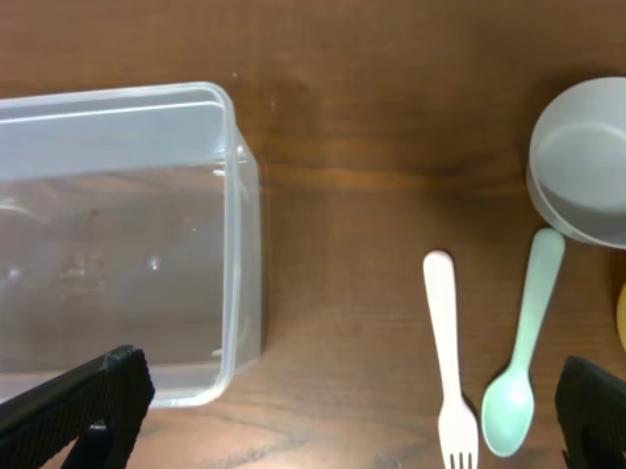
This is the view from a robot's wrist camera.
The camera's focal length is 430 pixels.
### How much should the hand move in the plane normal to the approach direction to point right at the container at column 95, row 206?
Left: 21.2 centimetres; down: 5.8 centimetres.

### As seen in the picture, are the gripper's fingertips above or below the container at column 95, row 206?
Below.

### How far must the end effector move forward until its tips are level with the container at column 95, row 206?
25.7 centimetres.

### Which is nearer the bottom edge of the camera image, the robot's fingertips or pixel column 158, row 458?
Pixel column 158, row 458.

